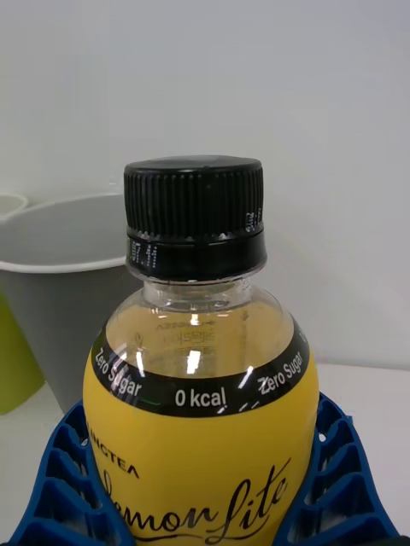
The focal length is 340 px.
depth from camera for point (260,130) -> About 337 mm.
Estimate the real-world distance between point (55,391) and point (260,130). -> About 325 mm.
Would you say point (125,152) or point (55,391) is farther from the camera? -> Point (125,152).
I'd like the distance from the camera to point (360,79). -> About 300 mm.
